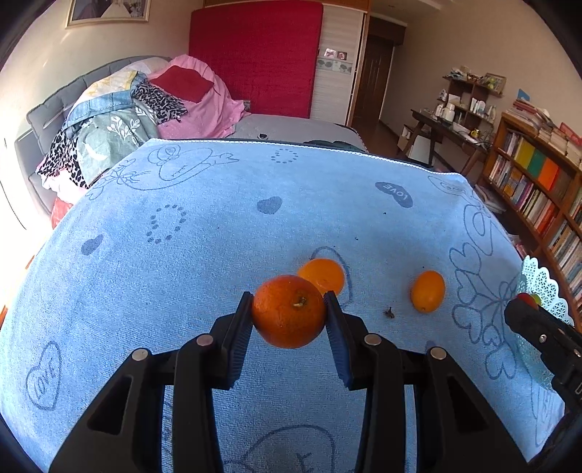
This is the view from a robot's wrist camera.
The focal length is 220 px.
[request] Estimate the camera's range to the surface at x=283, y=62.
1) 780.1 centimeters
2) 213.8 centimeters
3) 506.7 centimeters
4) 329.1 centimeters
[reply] 2)
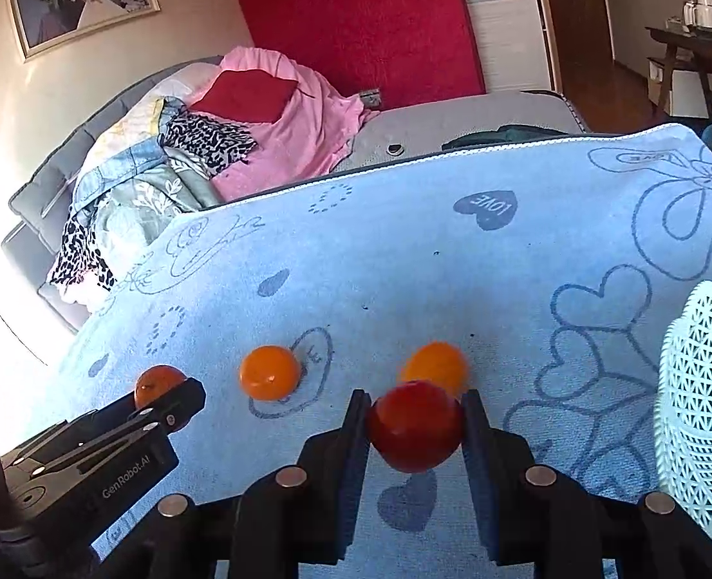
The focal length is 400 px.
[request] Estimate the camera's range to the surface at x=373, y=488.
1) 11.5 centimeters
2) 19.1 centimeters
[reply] 2)
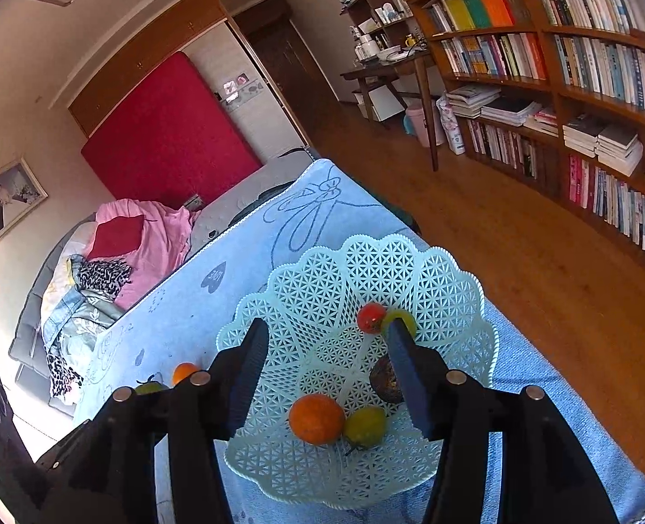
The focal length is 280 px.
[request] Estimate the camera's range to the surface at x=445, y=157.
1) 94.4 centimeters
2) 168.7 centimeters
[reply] 2)
